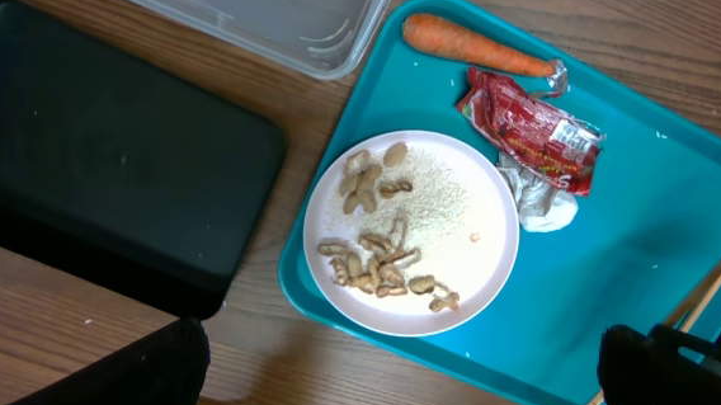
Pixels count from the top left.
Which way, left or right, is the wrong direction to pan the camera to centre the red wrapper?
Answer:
Left.
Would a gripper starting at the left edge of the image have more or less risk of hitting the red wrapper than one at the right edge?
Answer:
Less.
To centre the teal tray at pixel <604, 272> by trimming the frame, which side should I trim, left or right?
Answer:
Left.
